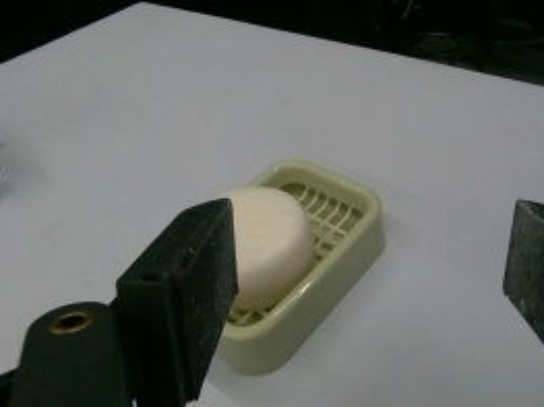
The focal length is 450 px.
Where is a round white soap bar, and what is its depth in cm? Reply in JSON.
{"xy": [272, 226], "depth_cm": 22.6}
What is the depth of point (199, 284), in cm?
7.9
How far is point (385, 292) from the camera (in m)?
0.255
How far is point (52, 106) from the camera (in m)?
0.449
